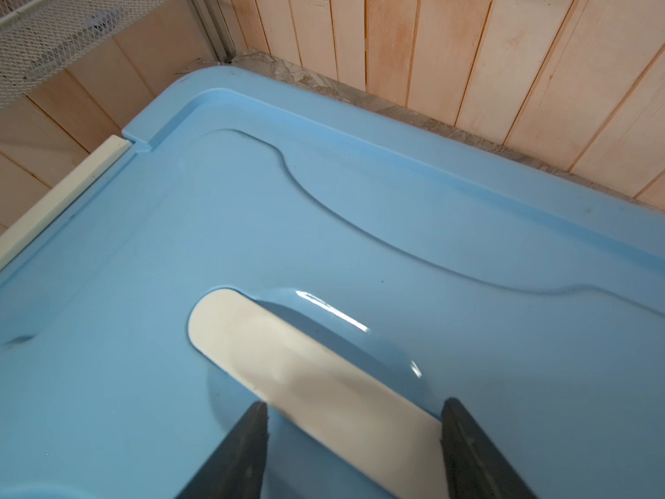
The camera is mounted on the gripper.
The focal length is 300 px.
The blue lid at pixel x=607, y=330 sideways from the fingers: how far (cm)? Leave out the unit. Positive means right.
9.1
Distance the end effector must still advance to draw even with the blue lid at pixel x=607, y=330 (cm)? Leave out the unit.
1.8
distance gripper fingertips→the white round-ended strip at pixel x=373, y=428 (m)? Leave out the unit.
0.008
